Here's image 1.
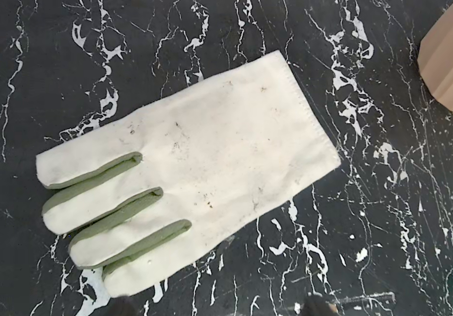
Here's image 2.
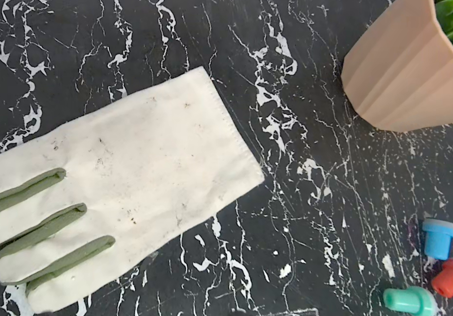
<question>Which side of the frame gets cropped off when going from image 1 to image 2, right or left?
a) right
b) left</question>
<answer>b) left</answer>
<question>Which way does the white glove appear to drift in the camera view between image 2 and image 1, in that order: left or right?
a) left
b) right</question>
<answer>b) right</answer>
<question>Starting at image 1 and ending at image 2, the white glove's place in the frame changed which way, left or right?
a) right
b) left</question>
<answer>b) left</answer>
